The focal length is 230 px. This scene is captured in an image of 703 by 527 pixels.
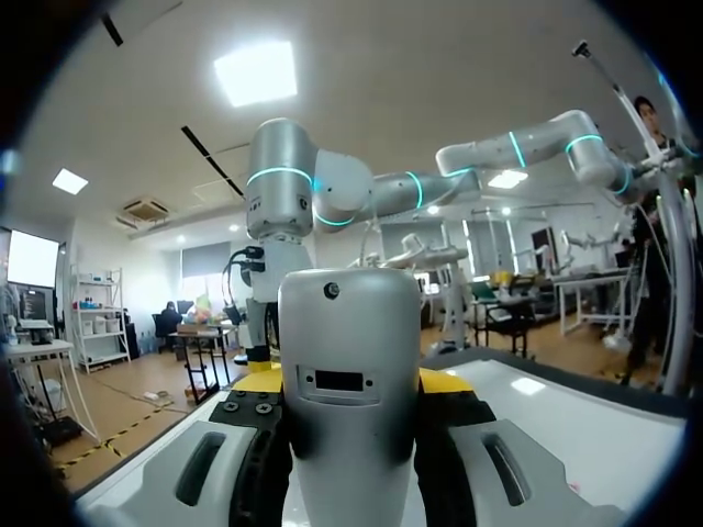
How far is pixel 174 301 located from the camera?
4.08 metres

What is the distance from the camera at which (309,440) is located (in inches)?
2.80

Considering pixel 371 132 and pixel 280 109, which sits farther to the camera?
pixel 371 132

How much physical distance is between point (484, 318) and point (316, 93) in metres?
2.83

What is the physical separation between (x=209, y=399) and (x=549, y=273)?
562.7 cm

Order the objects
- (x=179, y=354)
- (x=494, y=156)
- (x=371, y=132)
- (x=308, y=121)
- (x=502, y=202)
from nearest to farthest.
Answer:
(x=494, y=156) → (x=308, y=121) → (x=371, y=132) → (x=179, y=354) → (x=502, y=202)

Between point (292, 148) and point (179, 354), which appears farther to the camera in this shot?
point (179, 354)

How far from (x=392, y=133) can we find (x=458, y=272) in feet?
5.57

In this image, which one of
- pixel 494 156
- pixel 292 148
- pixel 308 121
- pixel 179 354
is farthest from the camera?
pixel 179 354

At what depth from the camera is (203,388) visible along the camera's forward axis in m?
1.78

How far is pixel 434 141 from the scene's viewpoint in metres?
2.43

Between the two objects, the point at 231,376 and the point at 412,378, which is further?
the point at 231,376

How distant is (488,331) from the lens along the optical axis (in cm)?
218.2

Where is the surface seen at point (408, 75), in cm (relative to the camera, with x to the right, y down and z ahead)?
(43.5, -166.6, 141.4)

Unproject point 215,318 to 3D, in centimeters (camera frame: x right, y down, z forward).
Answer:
(-128.6, 43.6, 181.6)

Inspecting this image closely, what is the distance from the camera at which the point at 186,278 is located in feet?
13.60

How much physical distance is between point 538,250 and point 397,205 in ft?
17.24

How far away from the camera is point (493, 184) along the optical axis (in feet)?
11.84

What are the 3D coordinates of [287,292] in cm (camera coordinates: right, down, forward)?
(-2.5, 0.8, 8.0)

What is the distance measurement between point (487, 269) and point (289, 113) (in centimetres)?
440.7

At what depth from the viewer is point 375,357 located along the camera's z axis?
0.07 m

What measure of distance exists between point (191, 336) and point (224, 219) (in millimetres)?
2776

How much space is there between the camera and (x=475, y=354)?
0.50 meters
